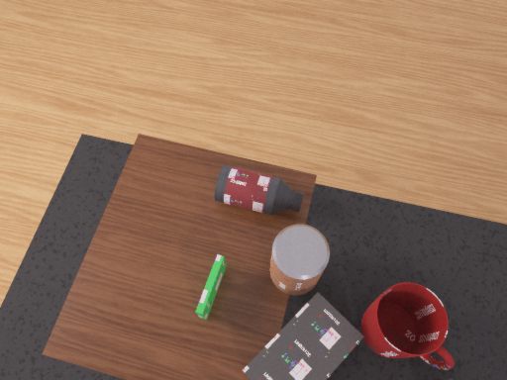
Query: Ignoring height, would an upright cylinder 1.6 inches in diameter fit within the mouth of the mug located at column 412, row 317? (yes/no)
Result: yes
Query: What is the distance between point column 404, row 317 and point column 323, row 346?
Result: 5.6 inches
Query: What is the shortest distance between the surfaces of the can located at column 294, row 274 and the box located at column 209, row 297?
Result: 2.6 inches
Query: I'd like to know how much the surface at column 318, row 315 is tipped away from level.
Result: 0 degrees
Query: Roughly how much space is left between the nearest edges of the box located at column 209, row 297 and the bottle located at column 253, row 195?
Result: 3.5 inches
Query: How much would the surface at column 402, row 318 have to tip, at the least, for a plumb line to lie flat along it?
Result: 89 degrees
